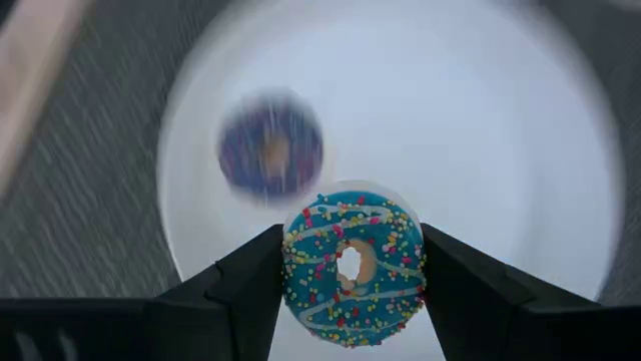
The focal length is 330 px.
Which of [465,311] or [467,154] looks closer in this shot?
[465,311]

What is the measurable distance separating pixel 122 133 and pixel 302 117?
87 millimetres

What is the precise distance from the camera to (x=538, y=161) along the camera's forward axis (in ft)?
0.522

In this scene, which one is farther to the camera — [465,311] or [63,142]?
[63,142]

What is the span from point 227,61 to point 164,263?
9.4cm

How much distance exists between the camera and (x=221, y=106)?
143 millimetres

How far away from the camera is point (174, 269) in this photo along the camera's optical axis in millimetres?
145

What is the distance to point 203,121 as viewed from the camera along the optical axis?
0.455 feet

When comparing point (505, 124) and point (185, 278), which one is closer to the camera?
point (185, 278)

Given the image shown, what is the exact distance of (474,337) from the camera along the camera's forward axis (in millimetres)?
69

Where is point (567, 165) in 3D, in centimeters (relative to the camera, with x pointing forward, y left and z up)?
(15.2, -11.6, 0.9)

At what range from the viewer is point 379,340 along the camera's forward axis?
91 millimetres

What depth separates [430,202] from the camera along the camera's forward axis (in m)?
0.154

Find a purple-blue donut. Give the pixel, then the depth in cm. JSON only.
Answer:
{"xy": [270, 147], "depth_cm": 13.5}

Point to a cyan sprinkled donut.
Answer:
(353, 266)

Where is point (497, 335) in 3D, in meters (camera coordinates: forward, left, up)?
(0.061, -0.033, -0.029)

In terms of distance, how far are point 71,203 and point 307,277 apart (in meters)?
0.125

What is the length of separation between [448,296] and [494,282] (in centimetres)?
1.7

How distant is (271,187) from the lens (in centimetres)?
13.3
